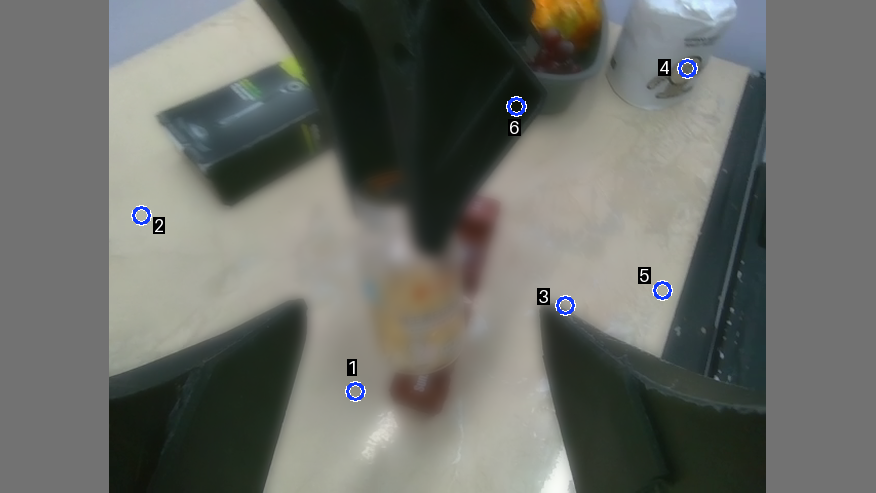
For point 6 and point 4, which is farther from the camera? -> point 4
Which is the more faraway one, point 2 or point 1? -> point 2
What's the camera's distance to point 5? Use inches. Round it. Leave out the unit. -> 14
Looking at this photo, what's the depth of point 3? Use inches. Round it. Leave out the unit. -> 14
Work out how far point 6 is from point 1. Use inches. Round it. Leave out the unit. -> 9
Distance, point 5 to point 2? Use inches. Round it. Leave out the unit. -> 19
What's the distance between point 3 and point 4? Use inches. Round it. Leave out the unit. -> 13
